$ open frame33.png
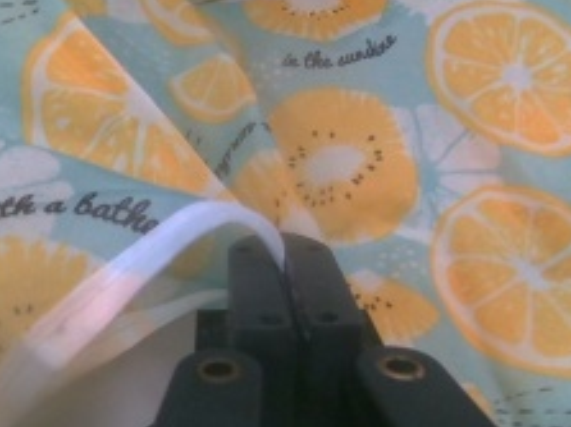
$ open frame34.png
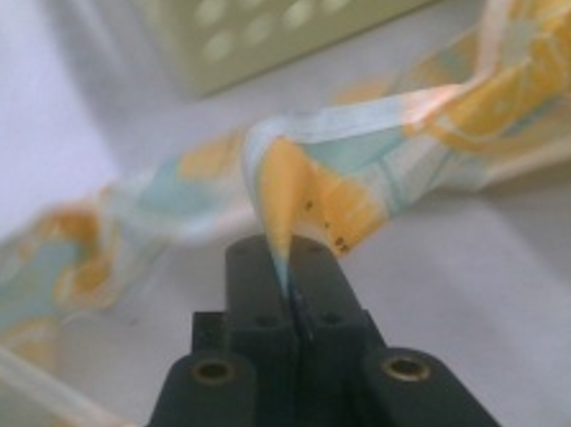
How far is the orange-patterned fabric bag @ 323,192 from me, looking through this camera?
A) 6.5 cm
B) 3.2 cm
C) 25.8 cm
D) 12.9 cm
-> D
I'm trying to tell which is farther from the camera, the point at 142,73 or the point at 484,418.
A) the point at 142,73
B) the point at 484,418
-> A
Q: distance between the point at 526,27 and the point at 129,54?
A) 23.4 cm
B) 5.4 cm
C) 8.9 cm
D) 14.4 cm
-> D
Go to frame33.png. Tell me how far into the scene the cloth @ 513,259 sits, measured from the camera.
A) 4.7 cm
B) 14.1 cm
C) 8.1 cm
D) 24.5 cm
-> B
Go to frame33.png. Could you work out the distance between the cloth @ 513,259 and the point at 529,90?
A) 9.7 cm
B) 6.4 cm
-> B
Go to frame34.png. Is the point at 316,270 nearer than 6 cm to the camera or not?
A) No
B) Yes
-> A
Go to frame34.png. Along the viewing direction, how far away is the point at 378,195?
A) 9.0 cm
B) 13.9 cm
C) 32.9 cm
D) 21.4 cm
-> B
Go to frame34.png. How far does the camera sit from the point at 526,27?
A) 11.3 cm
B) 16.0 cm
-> B
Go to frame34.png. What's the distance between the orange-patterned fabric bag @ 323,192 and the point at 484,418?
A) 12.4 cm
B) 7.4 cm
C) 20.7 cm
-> B
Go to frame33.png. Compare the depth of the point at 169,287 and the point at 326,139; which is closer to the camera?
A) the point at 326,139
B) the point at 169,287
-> B
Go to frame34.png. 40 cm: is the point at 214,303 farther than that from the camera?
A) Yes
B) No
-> B
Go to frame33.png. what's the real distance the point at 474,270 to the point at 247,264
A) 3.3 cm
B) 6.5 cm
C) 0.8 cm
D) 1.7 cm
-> B
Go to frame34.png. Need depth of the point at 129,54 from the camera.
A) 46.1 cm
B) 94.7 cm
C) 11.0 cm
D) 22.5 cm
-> D
